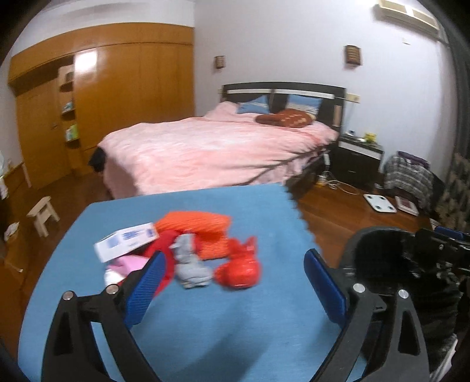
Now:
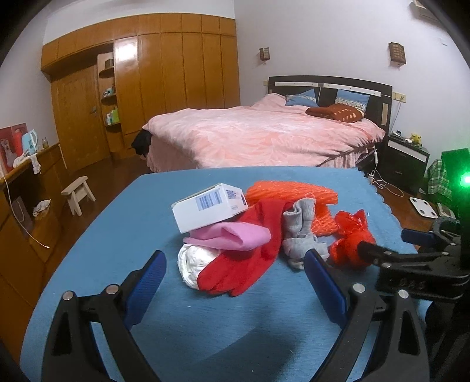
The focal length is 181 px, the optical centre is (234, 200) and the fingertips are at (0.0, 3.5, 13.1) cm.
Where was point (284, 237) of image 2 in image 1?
[175, 263]
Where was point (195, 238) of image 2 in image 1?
[113, 265]
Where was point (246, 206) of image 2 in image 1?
[153, 237]
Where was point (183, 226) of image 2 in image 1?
[103, 259]
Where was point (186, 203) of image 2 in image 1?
[100, 244]
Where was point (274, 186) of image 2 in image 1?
[175, 219]
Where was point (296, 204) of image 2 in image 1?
[178, 239]
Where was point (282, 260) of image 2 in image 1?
[177, 280]
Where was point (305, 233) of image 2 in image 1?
[188, 260]
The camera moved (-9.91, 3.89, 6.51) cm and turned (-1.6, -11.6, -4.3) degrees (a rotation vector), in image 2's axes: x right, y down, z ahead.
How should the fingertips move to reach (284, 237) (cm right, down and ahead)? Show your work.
In image 1: (175, 263)
Lens distortion: too large to triangulate
Depth: about 20.3 cm
Right of the camera: about 5.8 cm
Down from the camera: about 4.4 cm
Offset = (right, down, depth) - fingertips = (5.8, 4.4, 20.3) - (0.0, 3.5, 13.1) = (5.8, 0.9, 7.2) cm
Between the fingers? no
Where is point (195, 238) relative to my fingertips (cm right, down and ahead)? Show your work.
In image 1: (113, 265)
Lens distortion: too large to triangulate
Depth: about 17.4 cm
Right of the camera: about -3.9 cm
Down from the camera: about 3.8 cm
Offset = (right, down, depth) - fingertips = (-3.9, 3.8, 17.4) - (0.0, 3.5, 13.1) = (-3.9, 0.3, 4.3) cm
Between the fingers? no
